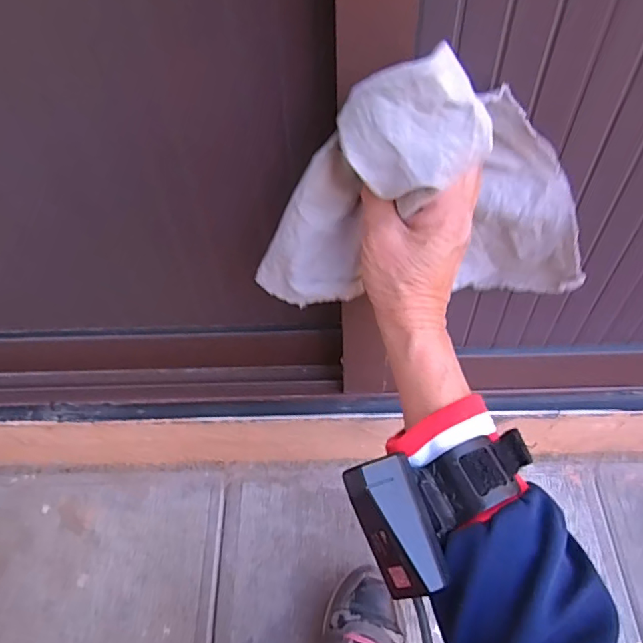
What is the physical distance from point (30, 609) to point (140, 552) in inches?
5.45

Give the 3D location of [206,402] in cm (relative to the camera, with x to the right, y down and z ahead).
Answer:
(-13.7, 9.6, 60.9)

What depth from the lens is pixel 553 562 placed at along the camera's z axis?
0.247 m

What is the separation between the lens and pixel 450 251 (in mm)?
309

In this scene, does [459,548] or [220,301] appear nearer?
[459,548]

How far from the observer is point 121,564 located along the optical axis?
63.9 centimetres

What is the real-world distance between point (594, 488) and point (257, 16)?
0.671 metres

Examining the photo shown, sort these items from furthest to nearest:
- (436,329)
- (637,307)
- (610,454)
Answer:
(610,454)
(637,307)
(436,329)

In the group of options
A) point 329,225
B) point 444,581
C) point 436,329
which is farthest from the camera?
point 329,225

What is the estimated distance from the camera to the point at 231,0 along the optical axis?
33.1 centimetres

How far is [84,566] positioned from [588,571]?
60.3cm

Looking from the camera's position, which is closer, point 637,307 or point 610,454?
point 637,307

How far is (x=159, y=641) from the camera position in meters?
0.594

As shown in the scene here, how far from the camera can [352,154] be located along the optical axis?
0.276 metres

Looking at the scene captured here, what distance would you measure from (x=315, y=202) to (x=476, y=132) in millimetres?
116

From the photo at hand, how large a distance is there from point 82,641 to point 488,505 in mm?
574

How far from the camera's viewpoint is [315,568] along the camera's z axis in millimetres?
631

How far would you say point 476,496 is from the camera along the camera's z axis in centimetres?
26.7

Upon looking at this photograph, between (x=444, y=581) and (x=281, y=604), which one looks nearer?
(x=444, y=581)

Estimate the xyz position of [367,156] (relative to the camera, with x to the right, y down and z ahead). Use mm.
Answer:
(25, -88, 274)

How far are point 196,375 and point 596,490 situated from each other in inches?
21.13

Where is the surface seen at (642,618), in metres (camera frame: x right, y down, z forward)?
(0.371, 0.343, 0.596)

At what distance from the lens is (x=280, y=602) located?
614mm
